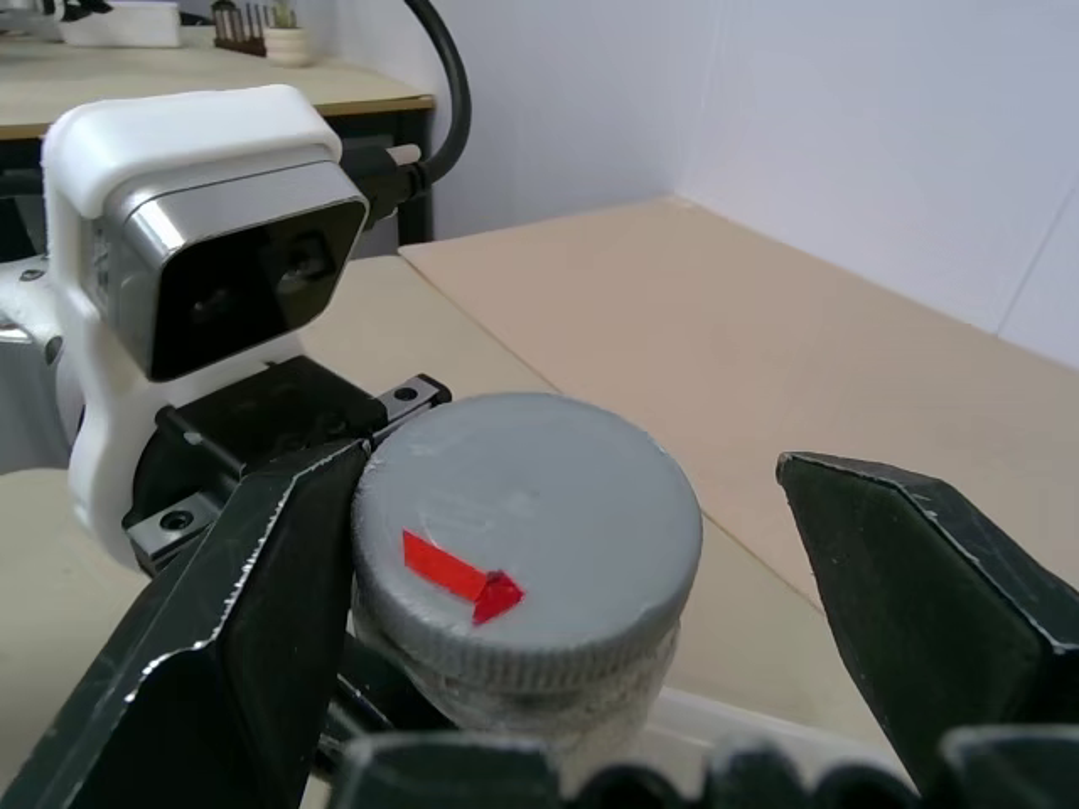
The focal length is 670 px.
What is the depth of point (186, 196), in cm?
10.4
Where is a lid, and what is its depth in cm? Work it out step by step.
Location: (531, 525)
Edges: (354, 543), (698, 543)
Size in the image = 698 − 354 = 344 px
Real size ≈ 4.6 cm
Depth = focal length × real size / size in the image = 670 × 4.6 / 344 = 9.0 cm
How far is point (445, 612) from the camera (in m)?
0.078
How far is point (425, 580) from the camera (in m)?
0.081
